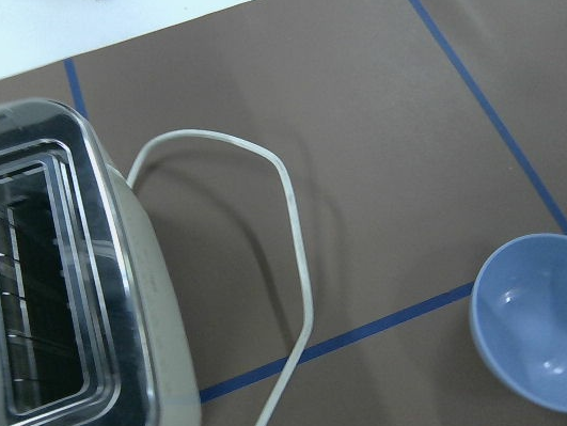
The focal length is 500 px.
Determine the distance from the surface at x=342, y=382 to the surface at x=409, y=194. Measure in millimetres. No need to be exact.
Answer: 188mm
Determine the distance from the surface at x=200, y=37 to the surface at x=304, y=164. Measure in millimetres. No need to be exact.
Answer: 204mm
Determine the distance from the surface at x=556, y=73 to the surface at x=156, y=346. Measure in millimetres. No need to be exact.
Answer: 507mm
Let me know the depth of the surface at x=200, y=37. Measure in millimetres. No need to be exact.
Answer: 566mm
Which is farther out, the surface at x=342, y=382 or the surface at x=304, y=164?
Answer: The surface at x=304, y=164
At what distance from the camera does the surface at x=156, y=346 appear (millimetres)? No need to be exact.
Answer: 267mm
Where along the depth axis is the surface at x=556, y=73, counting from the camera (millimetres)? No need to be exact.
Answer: 541mm
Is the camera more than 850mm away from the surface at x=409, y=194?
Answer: Nope
